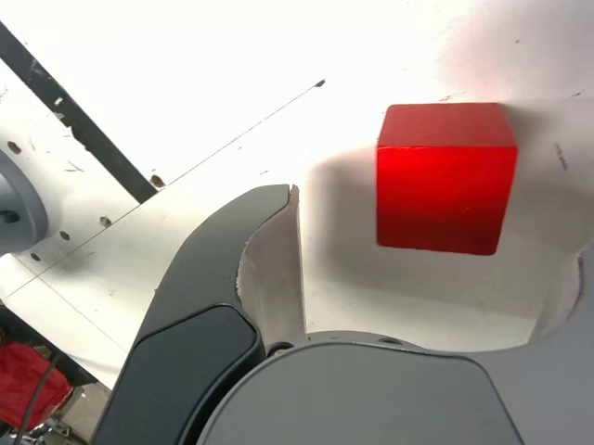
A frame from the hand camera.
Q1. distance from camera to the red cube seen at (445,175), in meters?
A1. About 0.10 meters

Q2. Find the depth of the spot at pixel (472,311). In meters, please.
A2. About 0.19 meters

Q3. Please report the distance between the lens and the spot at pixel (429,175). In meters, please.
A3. About 0.10 meters

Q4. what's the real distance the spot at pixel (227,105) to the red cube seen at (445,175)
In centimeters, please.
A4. About 10 centimeters

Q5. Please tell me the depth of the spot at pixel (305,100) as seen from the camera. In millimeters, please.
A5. About 152 millimeters

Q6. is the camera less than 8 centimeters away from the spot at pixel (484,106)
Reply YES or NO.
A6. NO

